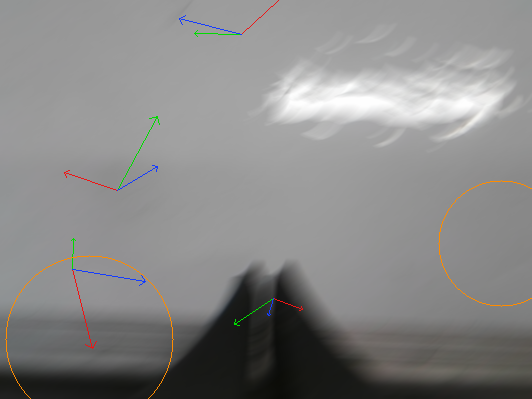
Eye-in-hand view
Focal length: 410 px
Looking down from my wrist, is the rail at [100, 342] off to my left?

yes

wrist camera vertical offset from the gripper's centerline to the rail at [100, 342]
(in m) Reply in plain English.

In the end effector frame, the vertical misalignment between the approach axis and the rail at [100, 342] is 0.032 meters down.

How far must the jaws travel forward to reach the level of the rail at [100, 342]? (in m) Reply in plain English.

The axial distance from the jaws to the rail at [100, 342] is 0.020 meters.

